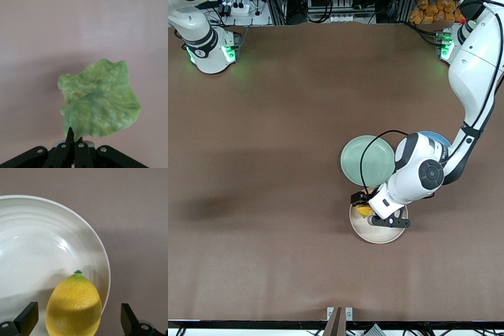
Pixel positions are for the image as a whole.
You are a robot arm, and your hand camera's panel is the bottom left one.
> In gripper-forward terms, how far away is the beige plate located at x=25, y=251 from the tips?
0.008 metres
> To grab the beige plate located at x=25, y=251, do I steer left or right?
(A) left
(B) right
A
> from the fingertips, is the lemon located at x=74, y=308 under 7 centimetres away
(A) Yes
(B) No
A
